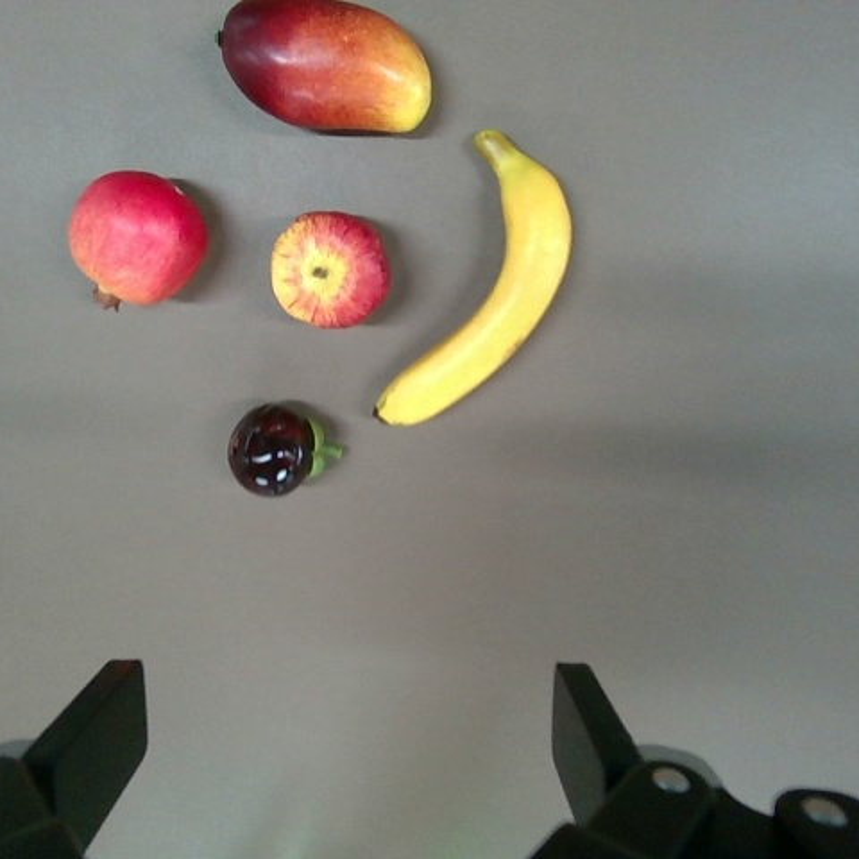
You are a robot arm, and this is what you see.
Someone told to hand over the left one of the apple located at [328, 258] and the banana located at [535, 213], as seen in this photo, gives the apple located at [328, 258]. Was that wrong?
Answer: no
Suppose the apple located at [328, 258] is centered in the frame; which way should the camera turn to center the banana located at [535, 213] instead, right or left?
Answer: right
